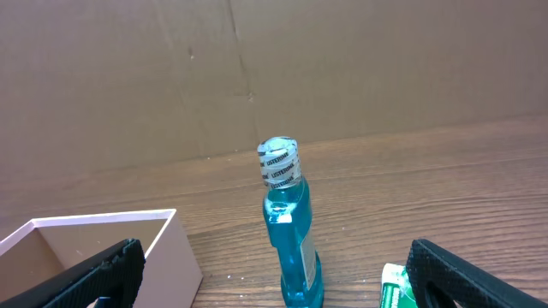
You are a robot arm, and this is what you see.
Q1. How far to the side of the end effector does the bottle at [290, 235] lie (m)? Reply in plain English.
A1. The horizontal offset in the image from the tool tip to the bottle at [290, 235] is 0.014 metres to the right.

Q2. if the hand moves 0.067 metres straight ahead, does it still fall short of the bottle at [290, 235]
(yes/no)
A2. Yes.

